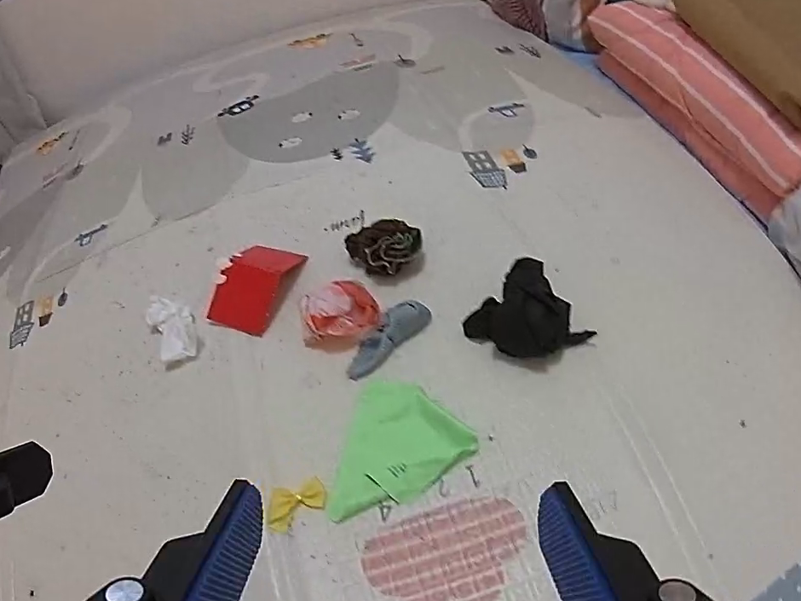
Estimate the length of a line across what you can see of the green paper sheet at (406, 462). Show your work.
True span ≈ 11.1 cm
Edges: (345, 444), (442, 474)
Apparent span = √((442 - 345)² + (474 - 444)²) = 102 px
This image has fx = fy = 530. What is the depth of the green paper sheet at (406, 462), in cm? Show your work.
Distance from the camera = focal length × true span / apparent span = 530 × 11.1 / 102 = 57.7 cm
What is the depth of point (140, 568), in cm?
49.9
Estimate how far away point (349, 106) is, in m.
0.970
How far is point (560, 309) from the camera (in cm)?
56.1
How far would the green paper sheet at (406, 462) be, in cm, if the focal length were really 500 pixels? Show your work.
Distance from the camera = focal length × true span / apparent span = 500 × 11.1 / 102 = 54.4 cm
